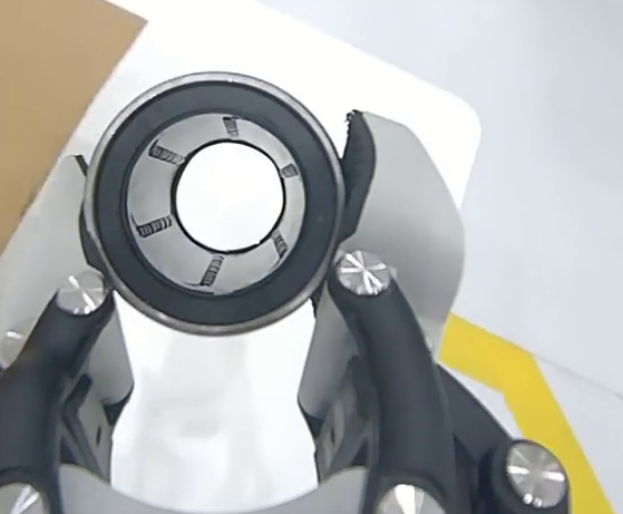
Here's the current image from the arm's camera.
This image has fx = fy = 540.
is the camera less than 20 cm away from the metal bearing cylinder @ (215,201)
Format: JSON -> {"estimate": false}
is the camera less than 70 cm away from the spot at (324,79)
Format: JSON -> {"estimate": true}
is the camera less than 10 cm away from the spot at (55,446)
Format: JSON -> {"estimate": true}
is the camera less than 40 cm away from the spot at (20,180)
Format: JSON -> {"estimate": true}
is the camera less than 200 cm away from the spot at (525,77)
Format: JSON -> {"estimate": true}
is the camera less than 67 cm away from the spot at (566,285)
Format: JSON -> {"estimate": false}
